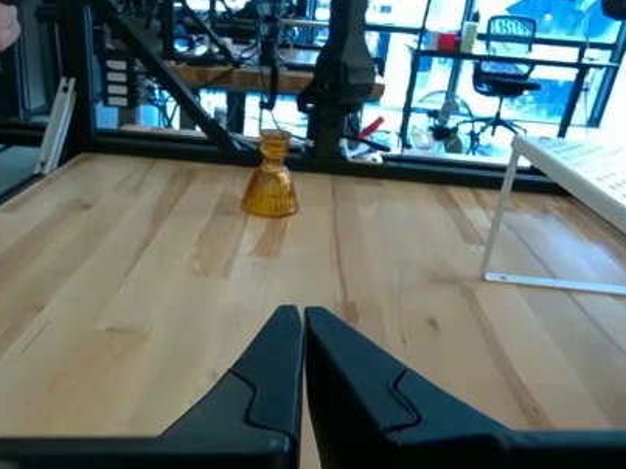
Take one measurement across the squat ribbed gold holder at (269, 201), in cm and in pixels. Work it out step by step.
Actual size: about 9.7 cm
Edges: (270, 131), (270, 216)
Size in pixels = 216 - 131 = 85 px
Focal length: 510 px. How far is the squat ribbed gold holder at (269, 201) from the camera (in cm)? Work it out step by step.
Distance = focal length * actual size / size in pixels = 510 * 9.7 / 85 = 58.2 cm
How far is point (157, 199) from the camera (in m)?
0.611
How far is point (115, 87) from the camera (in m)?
0.746
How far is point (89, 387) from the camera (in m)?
0.318
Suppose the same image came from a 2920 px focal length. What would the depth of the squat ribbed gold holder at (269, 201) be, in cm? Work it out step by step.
Distance = focal length * actual size / size in pixels = 2920 * 9.7 / 85 = 333.2 cm
